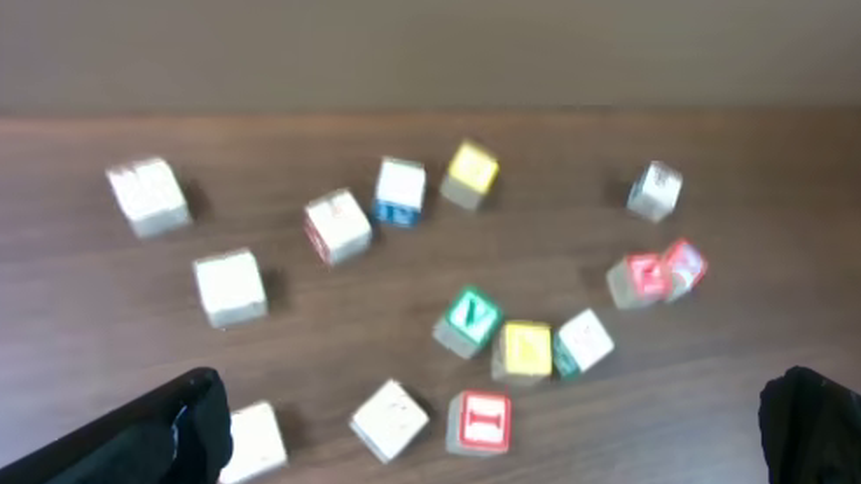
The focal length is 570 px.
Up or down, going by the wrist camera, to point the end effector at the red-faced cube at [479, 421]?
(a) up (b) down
b
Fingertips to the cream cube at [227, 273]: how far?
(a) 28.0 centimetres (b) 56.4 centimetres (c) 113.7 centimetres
a
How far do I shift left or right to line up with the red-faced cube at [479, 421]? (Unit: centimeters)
Left by 1.5 centimetres
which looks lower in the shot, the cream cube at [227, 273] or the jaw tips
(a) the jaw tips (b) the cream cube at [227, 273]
a
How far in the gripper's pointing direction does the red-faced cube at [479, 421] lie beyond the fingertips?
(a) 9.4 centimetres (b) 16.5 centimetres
b
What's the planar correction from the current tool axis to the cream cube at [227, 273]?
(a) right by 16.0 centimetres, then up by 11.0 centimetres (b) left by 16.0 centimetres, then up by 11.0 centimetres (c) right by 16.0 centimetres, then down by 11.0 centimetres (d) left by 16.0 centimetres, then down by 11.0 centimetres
d
